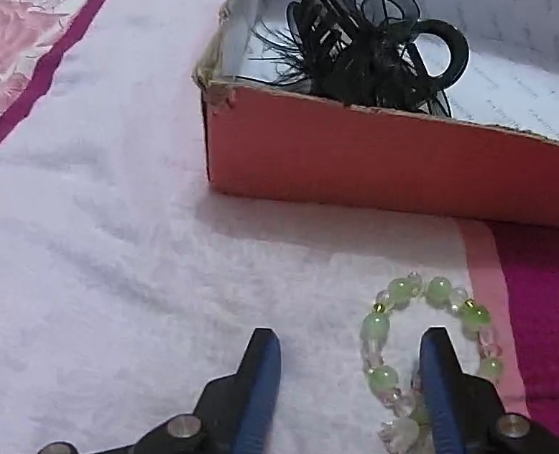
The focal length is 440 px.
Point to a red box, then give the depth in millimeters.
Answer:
(469,179), 131 millimeters

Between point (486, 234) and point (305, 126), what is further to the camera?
point (486, 234)

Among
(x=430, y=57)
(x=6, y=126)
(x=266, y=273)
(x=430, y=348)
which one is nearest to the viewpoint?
(x=430, y=348)

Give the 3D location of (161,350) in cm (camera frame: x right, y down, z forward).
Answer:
(-3.3, 3.3, 11.5)

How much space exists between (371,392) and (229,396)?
1.67 inches

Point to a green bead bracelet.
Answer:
[390,345]

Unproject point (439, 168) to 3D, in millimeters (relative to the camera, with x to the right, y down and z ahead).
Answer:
(49, -18, 128)

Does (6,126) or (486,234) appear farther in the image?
(6,126)

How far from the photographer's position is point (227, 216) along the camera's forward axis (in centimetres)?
14.3

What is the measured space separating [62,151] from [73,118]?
0.067 ft

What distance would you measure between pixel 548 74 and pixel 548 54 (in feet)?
0.115

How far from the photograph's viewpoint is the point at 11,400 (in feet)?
0.331

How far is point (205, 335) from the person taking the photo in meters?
0.119

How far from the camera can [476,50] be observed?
22.8cm

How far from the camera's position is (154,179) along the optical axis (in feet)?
0.497

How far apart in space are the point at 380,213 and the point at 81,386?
0.357 feet

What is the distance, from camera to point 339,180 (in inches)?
5.44

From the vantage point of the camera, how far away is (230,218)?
0.469 ft

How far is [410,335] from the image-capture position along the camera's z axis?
0.121 m
